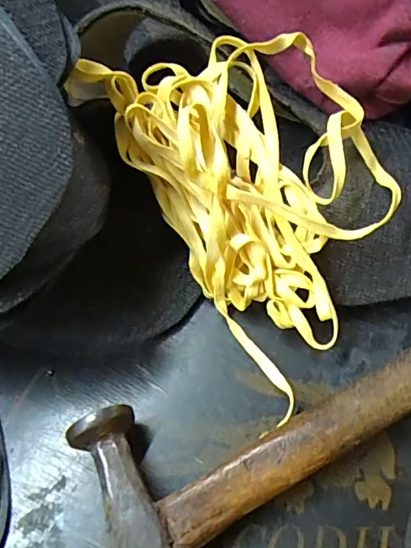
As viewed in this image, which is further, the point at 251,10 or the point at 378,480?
the point at 251,10

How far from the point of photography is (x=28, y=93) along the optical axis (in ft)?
0.531

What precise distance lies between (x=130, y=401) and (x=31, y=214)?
0.336 ft

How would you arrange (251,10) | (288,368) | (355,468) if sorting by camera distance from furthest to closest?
(251,10) → (288,368) → (355,468)

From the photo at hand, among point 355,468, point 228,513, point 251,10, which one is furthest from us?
point 251,10

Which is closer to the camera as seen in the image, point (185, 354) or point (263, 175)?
point (263, 175)

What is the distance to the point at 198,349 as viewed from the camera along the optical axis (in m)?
0.228

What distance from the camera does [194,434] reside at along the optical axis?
0.683 feet

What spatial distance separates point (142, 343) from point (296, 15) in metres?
0.197

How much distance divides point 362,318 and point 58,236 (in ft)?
0.484

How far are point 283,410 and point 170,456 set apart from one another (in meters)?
0.054

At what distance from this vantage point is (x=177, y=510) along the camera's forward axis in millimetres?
173

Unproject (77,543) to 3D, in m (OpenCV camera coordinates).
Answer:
(-0.052, 0.110, 0.189)

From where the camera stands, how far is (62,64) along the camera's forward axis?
0.574ft

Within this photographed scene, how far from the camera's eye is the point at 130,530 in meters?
0.168

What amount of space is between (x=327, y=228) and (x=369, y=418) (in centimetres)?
7.9

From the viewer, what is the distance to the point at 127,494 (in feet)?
0.576

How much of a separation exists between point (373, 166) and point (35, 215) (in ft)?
0.534

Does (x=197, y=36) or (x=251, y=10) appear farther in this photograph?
(x=251, y=10)

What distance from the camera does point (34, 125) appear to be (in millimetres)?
161

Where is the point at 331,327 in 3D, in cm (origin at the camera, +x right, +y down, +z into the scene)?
(5.7, 2.4, 20.9)

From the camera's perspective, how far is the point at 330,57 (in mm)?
257

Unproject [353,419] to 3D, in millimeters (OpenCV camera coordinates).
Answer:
(58, 57, 183)
